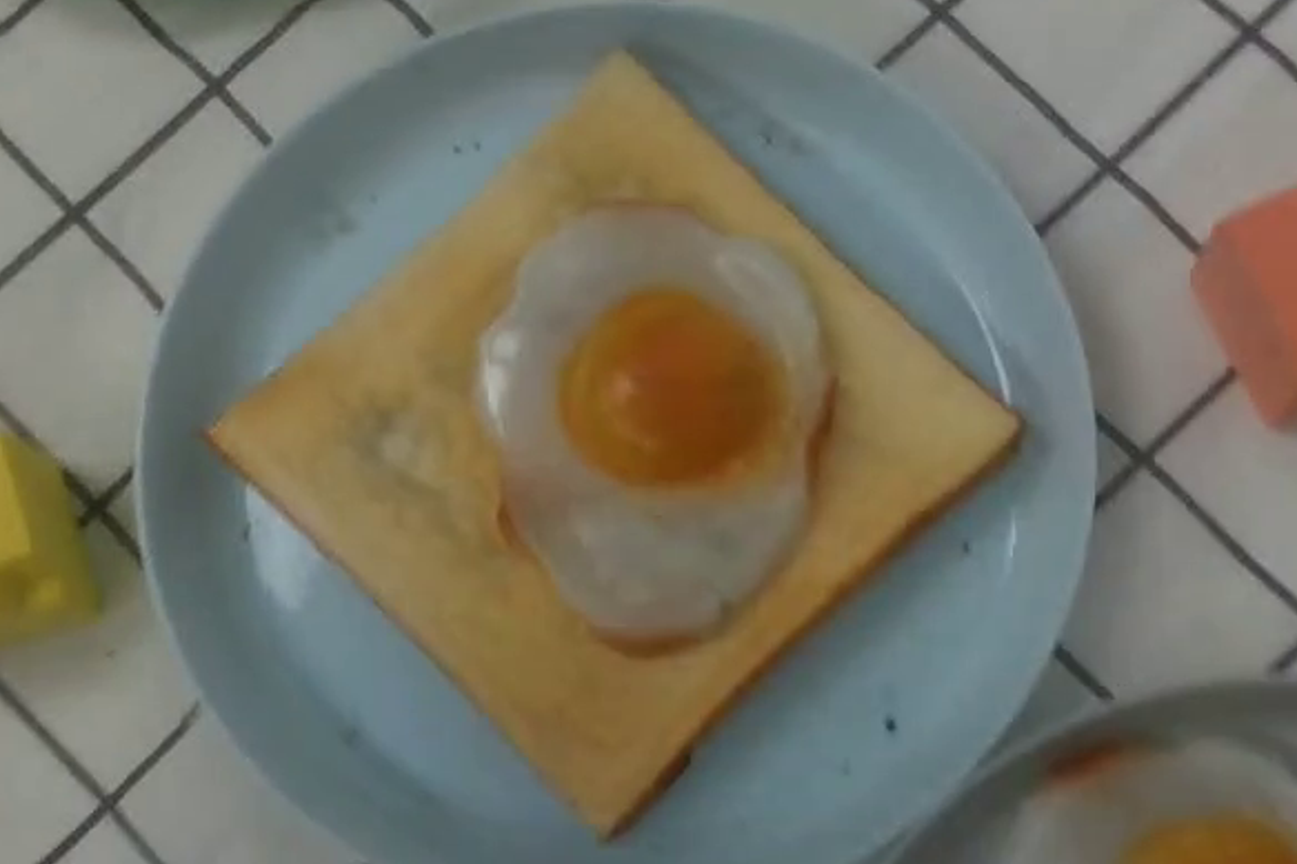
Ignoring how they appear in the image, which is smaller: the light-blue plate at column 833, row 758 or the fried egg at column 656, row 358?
The fried egg.
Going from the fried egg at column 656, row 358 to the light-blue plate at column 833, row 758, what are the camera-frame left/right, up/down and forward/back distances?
3.5 cm right / 7.7 cm down / 1.5 cm forward.
